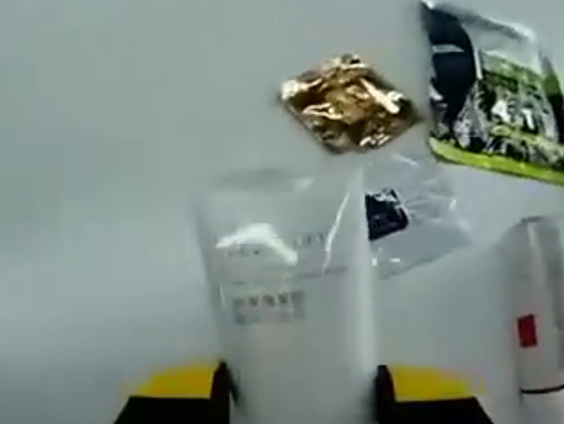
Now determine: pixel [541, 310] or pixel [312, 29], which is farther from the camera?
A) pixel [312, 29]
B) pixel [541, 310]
A)
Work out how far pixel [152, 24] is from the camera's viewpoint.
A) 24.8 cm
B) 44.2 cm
A)
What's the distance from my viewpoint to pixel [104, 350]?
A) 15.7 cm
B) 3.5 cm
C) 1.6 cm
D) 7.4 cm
A)
